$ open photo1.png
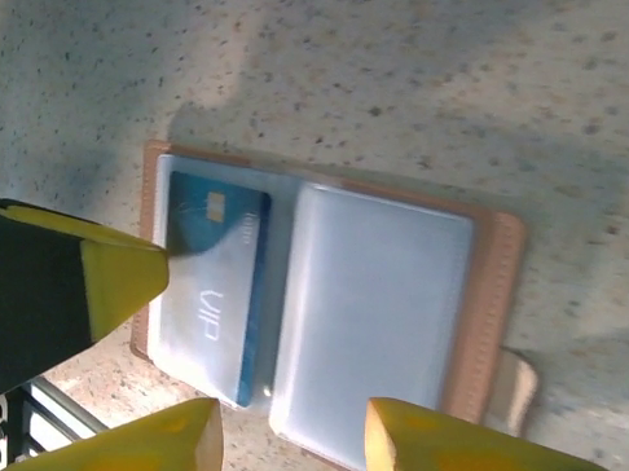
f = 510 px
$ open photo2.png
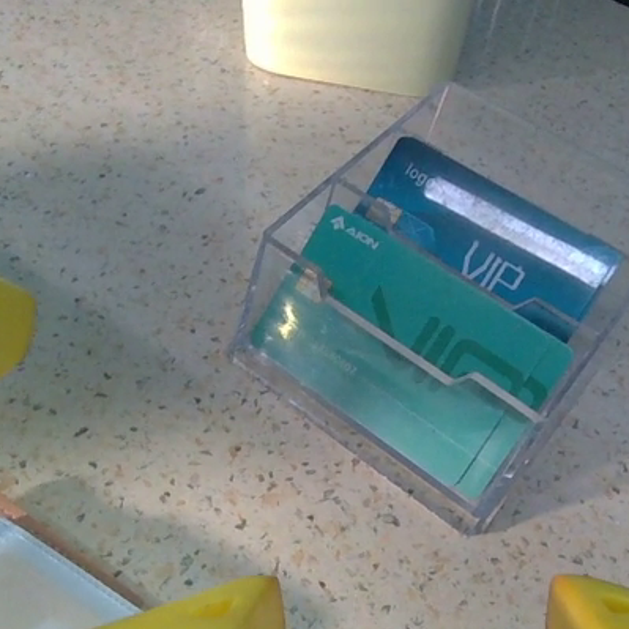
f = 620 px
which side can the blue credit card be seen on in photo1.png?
left
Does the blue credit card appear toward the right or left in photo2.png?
right
